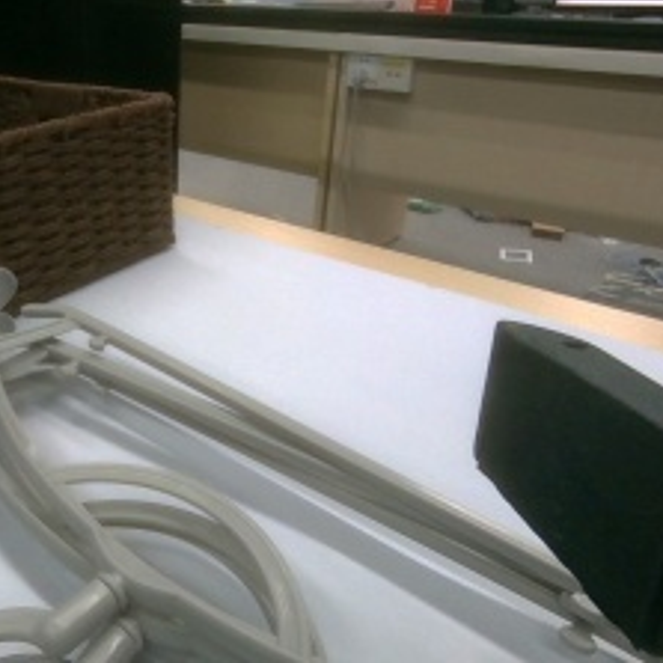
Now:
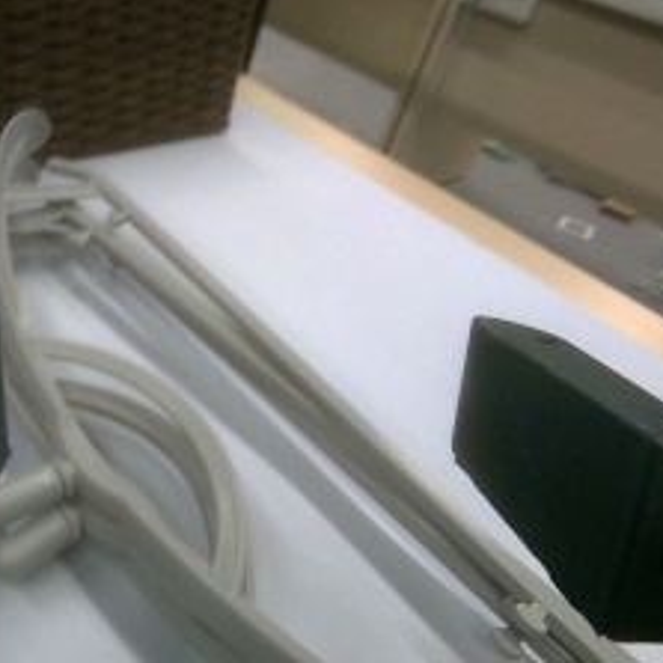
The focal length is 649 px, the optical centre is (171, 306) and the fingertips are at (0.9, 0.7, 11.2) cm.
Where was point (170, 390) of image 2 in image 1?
[192, 486]
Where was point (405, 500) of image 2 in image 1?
[439, 528]
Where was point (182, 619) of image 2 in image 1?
out of view
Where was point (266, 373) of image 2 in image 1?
[276, 446]
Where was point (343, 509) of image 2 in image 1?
[384, 556]
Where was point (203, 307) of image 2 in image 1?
[200, 402]
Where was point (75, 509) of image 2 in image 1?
[133, 620]
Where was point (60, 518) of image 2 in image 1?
[120, 632]
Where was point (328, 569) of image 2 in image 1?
[387, 616]
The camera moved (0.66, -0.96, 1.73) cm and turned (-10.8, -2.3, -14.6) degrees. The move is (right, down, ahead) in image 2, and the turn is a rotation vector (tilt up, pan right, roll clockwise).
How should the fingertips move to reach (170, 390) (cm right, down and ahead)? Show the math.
Same point in image 1: (192, 486)
Lens distortion: small
With the camera's turn undone = (192, 486) rotated by (10.8, 2.3, 14.6) degrees = (187, 363)
Shift in y = 363 - 390 = -27 px
Pixels from centre = 363 - 306 = 57 px
Depth = (focal length × move down - pixels from centre × move ahead) / shift = (649 × (-0.96) - 57 × 1.73) / (-27) = (-623.04 - 98.61) / (-27) = -721.65 / (-27) = 26.7 cm
Right of the camera = (x - centre x) × depth / focal length = (170 - 171) × 26.7 / 649 = 0.0 cm
Down from the camera = (y - centre y) × depth / focal length = (390 - 306) × 26.7 / 649 = 3.5 cm
Offset = (right, down, depth) - fingertips = (0.0, 3.5, 26.7) - (0.9, 0.7, 11.2) = (-0.9, 2.8, 15.5) cm
Between the fingers? no
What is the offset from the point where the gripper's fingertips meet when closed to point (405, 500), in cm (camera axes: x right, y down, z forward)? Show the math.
Same point in image 1: (439, 528)
Lens distortion: small
With the camera's turn undone = (439, 528) rotated by (10.8, 2.3, 14.6) degrees = (407, 462)
Shift in y = 462 - 500 = -38 px
Pixels from centre = 462 - 306 = 156 px
Depth = (focal length × move down - pixels from centre × move ahead) / shift = (649 × (-0.96) - 156 × 1.73) / (-38) = (-623.04 - 269.88) / (-38) = -892.92 / (-38) = 23.5 cm
Right of the camera = (x - centre x) × depth / focal length = (405 - 171) × 23.5 / 649 = 8.5 cm
Down from the camera = (y - centre y) × depth / focal length = (500 - 306) × 23.5 / 649 = 7.0 cm
Offset = (right, down, depth) - fingertips = (8.5, 7.0, 23.5) - (0.9, 0.7, 11.2) = (7.6, 6.3, 12.3) cm
Between the fingers? no
